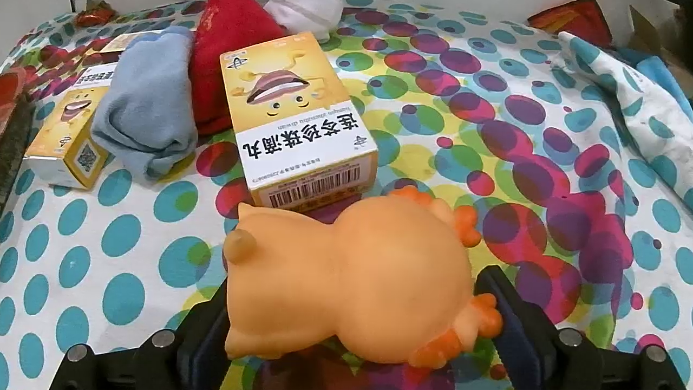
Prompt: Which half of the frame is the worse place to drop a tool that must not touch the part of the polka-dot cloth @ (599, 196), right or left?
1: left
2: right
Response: 2

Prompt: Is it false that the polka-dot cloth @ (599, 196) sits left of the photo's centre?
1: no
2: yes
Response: 2

